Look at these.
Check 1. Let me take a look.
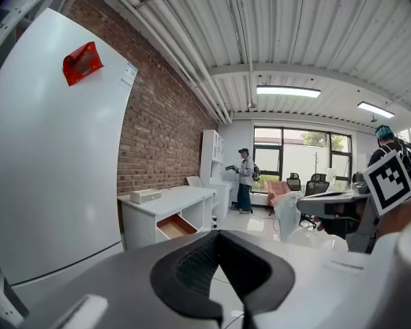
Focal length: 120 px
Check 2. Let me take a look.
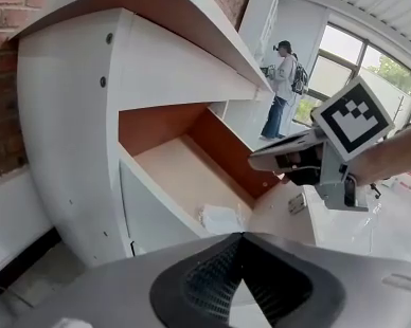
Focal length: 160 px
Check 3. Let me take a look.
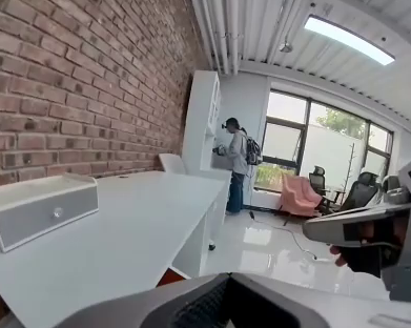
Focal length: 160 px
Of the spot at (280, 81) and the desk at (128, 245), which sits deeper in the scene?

the spot at (280, 81)

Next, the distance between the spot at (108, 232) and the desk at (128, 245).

approx. 0.07m

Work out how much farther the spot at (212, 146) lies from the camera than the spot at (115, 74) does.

approx. 1.76m

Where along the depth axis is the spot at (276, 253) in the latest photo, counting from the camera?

approx. 1.45m

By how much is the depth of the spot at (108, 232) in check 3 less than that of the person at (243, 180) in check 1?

2.47m

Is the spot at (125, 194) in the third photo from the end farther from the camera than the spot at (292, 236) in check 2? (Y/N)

Y

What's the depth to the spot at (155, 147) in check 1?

approx. 1.47m

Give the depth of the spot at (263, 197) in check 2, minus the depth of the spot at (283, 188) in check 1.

-2.48m

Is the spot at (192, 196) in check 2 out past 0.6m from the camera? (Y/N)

N

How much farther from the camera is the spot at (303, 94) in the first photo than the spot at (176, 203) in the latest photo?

1.07m

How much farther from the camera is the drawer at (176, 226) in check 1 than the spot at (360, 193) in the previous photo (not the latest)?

0.87m

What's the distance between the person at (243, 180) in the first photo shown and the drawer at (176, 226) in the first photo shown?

approx. 2.11m

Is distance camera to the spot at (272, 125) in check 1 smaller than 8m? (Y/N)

Y

